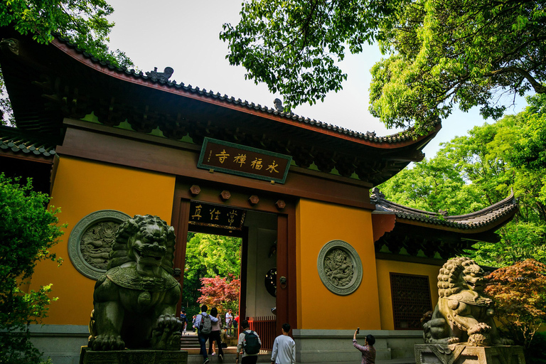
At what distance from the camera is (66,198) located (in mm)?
5332

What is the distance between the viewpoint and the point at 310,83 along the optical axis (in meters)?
5.60

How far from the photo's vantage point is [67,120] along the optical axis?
573cm

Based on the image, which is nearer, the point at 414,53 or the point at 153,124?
the point at 153,124

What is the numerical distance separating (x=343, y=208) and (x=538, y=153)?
5.66 meters

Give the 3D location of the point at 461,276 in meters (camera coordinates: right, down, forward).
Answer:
(2.51, 1.26, 4.59)

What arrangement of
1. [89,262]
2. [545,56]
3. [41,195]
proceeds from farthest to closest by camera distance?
[545,56], [89,262], [41,195]

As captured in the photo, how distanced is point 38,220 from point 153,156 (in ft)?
8.86

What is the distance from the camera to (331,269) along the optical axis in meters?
7.23

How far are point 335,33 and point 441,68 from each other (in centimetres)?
261

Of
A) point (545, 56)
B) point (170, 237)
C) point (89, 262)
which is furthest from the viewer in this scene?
point (545, 56)

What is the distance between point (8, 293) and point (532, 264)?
8.70m

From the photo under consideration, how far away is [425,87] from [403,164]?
2.06 m

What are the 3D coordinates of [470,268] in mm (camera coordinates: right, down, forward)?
(2589, 1134, 4520)

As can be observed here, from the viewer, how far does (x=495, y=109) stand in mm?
9016

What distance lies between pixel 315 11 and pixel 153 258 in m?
4.28

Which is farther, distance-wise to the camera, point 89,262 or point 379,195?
point 379,195

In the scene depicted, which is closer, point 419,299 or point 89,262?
point 89,262

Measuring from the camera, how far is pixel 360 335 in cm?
687

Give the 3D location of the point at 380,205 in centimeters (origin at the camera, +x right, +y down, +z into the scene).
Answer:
(291, 62, 930)

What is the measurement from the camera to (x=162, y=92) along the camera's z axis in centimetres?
585

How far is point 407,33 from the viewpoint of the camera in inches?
335

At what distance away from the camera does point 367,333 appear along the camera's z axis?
276 inches
